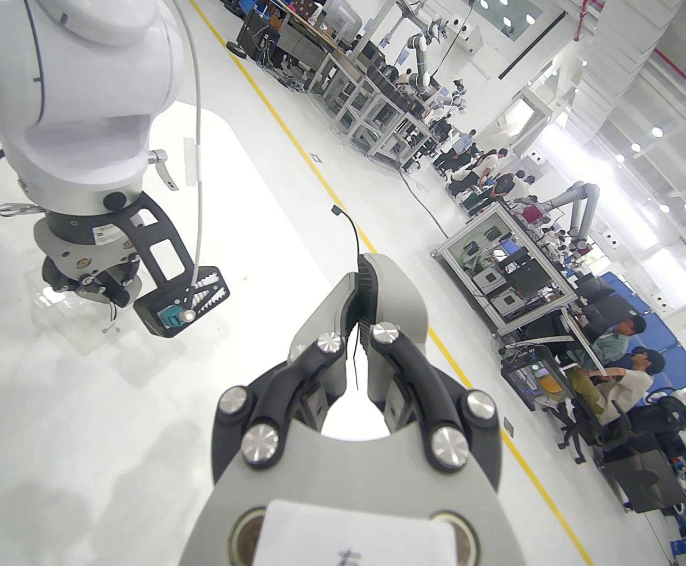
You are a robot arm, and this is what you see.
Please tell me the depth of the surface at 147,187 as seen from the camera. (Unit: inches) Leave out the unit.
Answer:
15.9
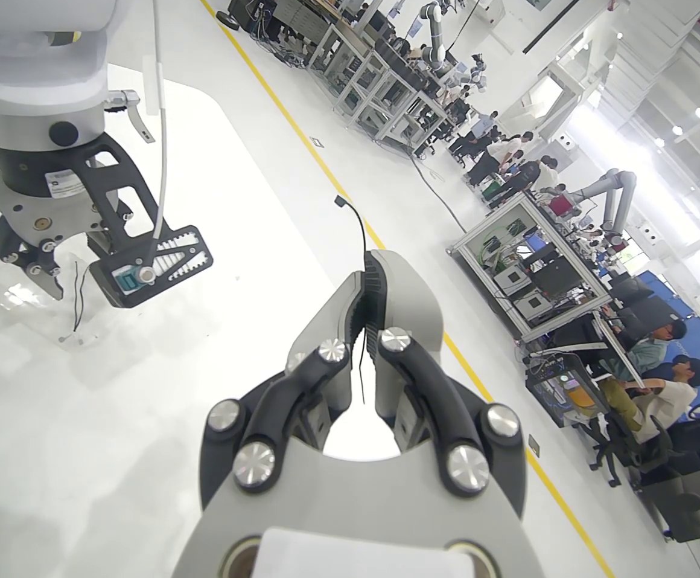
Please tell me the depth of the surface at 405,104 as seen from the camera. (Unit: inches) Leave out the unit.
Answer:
141.5
